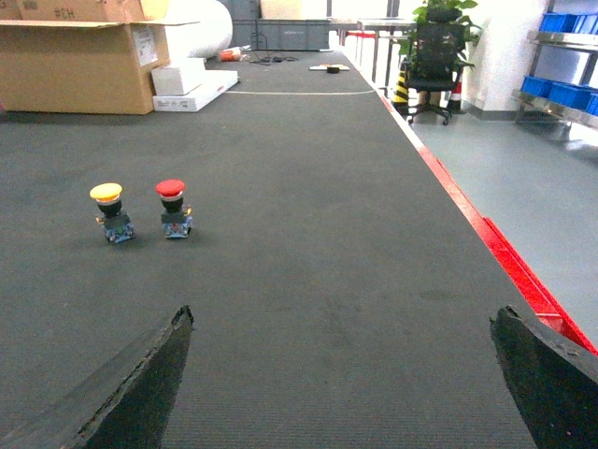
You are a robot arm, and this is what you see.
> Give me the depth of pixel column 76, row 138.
94.3 centimetres
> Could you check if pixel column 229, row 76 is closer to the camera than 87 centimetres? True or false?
false
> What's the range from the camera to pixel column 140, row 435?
7.6 centimetres
